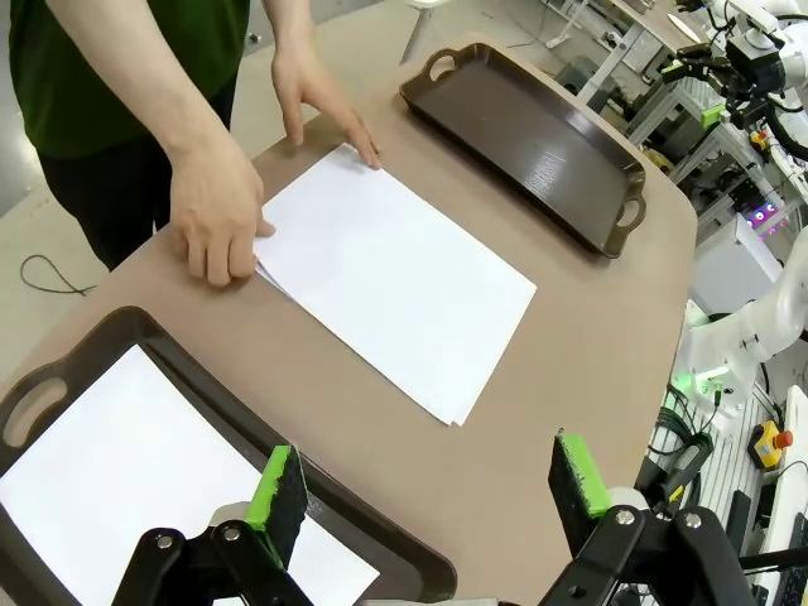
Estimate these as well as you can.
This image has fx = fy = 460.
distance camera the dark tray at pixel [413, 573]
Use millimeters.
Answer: 361 mm.
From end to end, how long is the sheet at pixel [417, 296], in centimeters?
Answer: 30.2 cm.
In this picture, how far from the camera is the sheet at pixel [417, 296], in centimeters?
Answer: 48.7 cm.
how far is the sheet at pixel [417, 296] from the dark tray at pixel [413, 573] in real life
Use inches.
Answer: 11.0 in.
